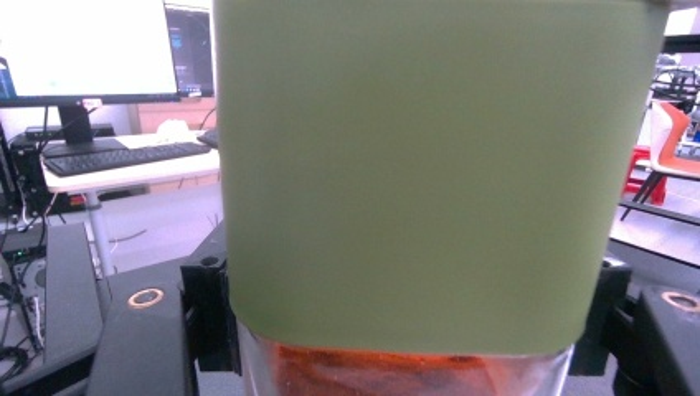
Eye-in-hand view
how about the spot at (109,347), is it farther than 24 millimetres from the camera
True or false? True
How far off is the spot at (502,258) from whoever took this picture in mm? 58
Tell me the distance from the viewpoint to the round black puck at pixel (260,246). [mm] No round black puck in view
Where in the image can you see the container? (430,165)
